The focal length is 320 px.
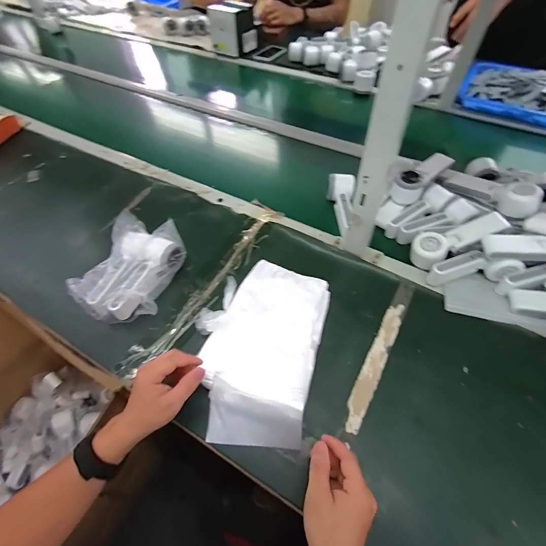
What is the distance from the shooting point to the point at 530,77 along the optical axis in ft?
3.14

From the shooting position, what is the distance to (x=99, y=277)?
0.56m

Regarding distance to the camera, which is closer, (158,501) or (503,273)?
(503,273)

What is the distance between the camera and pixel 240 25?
117.0 centimetres

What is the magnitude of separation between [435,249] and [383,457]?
35.2cm

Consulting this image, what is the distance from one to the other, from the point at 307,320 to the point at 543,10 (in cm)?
147.0

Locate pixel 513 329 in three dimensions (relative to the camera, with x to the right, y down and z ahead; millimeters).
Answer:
(403, 95, 533)

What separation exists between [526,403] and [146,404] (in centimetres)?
54.0

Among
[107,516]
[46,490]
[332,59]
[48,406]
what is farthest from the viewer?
[332,59]

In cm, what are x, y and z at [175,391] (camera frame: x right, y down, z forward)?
(-12.7, 15.5, 41.5)

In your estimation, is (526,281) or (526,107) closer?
(526,281)

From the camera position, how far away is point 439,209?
648 mm

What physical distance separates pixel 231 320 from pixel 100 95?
1357 millimetres

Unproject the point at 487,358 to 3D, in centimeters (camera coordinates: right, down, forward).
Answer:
(33.8, 13.4, 50.1)

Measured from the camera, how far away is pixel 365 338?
528 mm

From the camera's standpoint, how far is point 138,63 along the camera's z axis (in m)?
1.65

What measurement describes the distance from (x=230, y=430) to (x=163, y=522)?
1.089 ft

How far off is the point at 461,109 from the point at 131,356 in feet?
3.63

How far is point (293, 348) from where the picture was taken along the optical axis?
47.0cm

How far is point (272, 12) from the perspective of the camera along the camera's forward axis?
4.245 ft

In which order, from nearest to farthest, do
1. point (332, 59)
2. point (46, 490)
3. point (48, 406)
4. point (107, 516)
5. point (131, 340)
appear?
point (46, 490) → point (131, 340) → point (107, 516) → point (48, 406) → point (332, 59)

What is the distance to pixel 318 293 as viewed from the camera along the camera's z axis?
528mm

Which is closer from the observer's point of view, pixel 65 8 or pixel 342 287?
pixel 342 287
